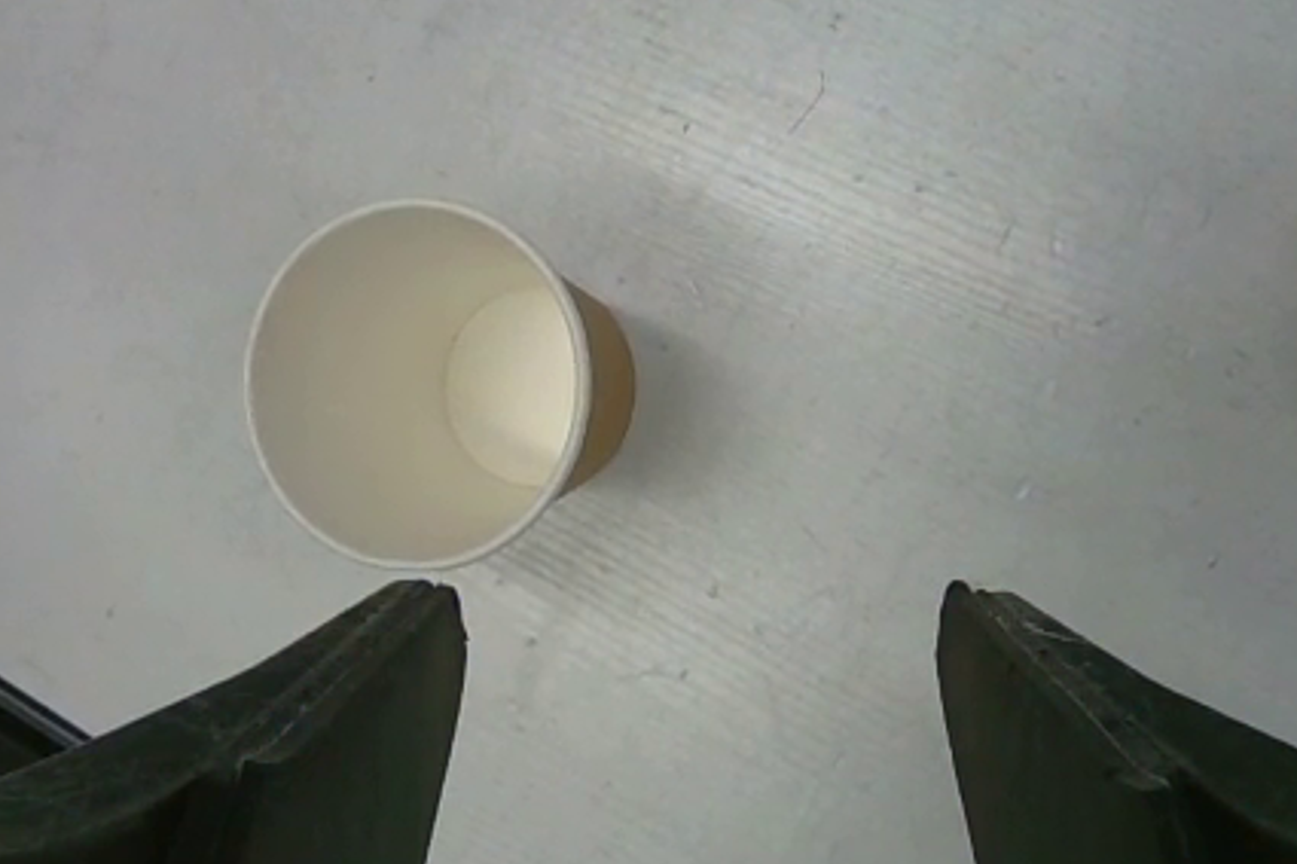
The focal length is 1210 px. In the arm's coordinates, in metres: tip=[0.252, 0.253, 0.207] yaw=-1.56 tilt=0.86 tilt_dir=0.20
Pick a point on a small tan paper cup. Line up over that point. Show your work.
Small tan paper cup: at (440, 383)
Going straight down, the gripper lands at: (843, 455)
Offset right in the picture ≈ -0.125 m
Offset up in the picture ≈ 0.020 m
Picture right, in the arm's axes = (cos(yaw), sin(yaw)) = (cos(-1.56), sin(-1.56)) = (0.011, -1.000)
Picture up, in the arm's axes = (-sin(yaw), cos(yaw)) = (1.000, 0.011)
Move = offset right × picture right + offset up × picture up = -0.125 × (0.011, -1.000) + 0.020 × (1.000, 0.011) = (0.019, 0.125) m
Target = tip + move = (0.252, 0.253) + (0.019, 0.125) = (0.271, 0.378) m
Length of the move = √(0.019² + 0.125²) = 0.126 m
Lined up to begin with (within 0.02 m)? 0.126 ≥ 0.02, so no
